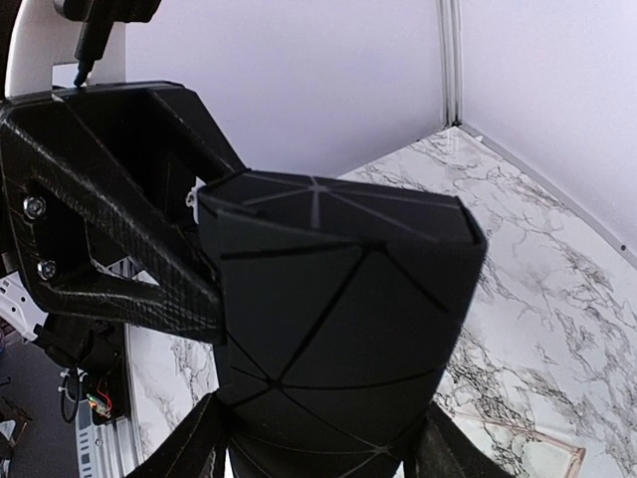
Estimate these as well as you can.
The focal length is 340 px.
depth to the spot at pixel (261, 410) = 2.9 in
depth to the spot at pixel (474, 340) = 14.0 in
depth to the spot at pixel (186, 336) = 2.9 in
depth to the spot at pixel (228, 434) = 3.4 in
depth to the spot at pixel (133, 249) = 2.7 in
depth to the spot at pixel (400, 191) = 2.7 in
